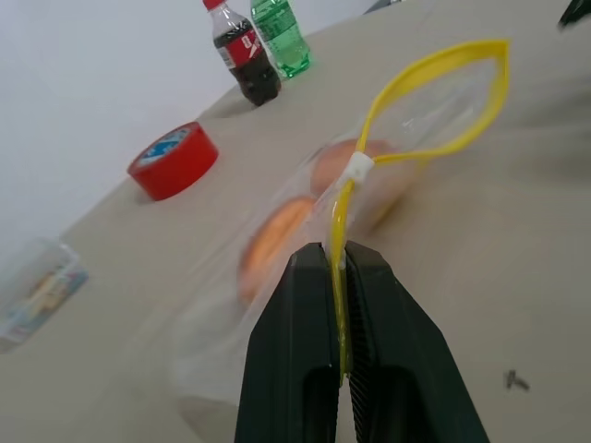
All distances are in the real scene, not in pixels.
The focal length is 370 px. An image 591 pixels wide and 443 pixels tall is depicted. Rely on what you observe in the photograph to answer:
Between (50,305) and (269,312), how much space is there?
39.8 centimetres

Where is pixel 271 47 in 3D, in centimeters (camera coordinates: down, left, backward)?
(-28.2, 3.9, -58.0)

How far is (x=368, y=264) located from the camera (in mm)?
77

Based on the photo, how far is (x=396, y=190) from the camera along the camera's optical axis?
231mm

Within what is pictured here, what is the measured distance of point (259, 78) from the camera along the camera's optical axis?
21.50 inches

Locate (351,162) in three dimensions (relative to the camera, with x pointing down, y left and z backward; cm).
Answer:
(-1.7, -1.5, -10.0)

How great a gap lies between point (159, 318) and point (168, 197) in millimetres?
235

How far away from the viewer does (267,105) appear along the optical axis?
0.563 metres

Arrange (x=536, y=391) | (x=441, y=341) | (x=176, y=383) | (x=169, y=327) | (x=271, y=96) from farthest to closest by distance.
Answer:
(x=271, y=96) > (x=169, y=327) > (x=176, y=383) > (x=536, y=391) > (x=441, y=341)

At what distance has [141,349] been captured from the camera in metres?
0.255

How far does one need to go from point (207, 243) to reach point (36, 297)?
0.664ft

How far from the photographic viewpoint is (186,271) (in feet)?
1.007

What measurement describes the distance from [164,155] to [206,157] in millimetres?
52

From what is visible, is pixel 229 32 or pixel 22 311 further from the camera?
pixel 229 32

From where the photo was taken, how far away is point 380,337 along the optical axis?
2.45 inches

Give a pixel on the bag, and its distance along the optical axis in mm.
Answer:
(275, 242), 224 mm

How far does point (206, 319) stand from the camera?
243 mm

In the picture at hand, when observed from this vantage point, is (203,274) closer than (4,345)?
Yes
